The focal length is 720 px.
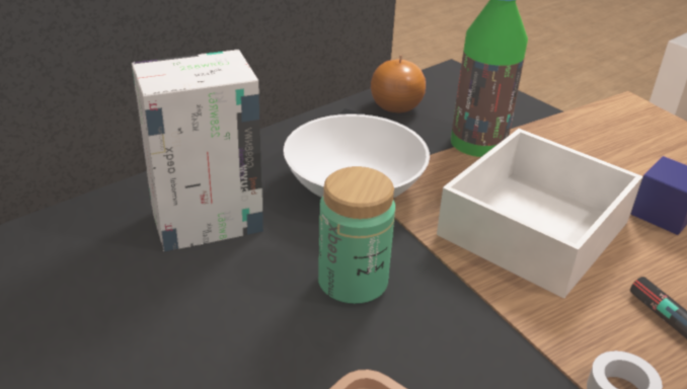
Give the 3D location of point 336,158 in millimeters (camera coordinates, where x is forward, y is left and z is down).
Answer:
(774, 7, -38)

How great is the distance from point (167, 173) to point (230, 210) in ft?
0.235

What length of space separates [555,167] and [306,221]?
0.259 m

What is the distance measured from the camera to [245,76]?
596 millimetres

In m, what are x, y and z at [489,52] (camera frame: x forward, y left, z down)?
(0.730, -0.148, -0.144)

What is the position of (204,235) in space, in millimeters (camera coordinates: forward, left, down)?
(660, 127, 37)

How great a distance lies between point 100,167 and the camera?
874 mm

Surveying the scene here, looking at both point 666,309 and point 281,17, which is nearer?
point 666,309

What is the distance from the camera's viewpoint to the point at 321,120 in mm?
770

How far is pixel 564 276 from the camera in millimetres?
609

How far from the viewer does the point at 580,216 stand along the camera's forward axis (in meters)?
0.713

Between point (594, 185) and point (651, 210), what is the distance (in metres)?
0.058

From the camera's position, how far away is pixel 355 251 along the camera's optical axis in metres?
0.569

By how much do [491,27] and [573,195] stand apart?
188mm

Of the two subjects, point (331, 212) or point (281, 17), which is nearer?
point (331, 212)

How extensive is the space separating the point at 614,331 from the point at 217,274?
33.7cm

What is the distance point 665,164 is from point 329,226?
362 millimetres

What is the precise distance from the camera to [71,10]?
0.760 metres

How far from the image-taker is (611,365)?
543 millimetres

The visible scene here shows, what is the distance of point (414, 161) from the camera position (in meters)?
0.740
